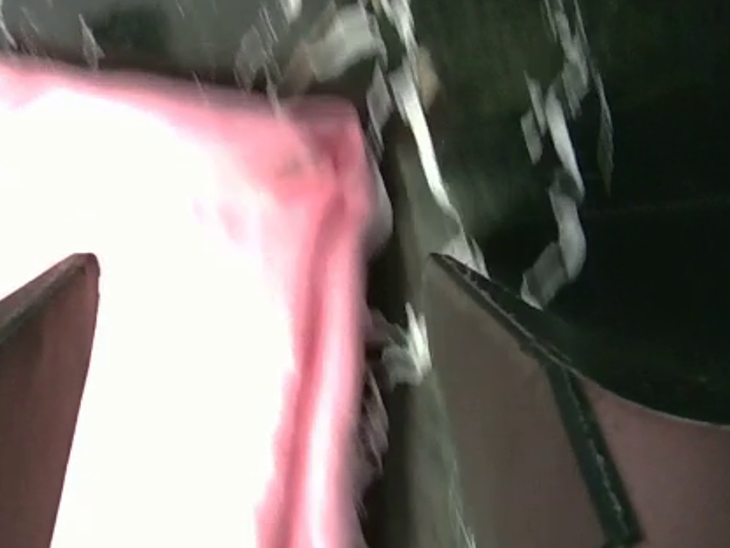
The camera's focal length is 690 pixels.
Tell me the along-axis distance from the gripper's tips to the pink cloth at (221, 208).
0.027m.
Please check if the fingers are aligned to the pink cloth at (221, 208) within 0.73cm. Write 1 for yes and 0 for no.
0
